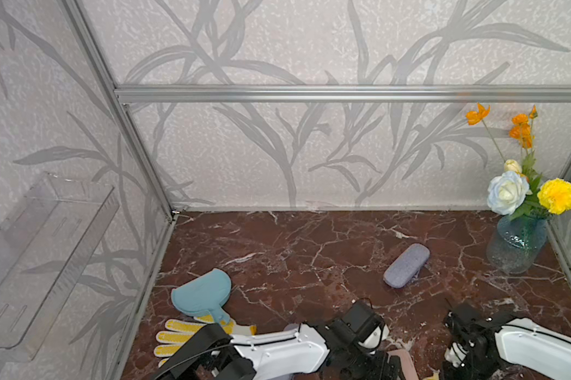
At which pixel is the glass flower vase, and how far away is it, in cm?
(515, 242), 100.9 cm
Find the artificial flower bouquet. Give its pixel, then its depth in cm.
(535, 201), 86.2 cm
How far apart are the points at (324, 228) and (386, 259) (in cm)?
21.3
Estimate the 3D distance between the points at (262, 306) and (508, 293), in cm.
63.9
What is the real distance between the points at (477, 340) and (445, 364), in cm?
15.0
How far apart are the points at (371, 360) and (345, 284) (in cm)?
30.7
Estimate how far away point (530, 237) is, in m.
0.999
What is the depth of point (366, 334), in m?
0.737
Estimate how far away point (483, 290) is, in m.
1.057
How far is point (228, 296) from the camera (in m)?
1.023
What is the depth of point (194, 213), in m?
1.235
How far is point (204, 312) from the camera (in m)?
0.958
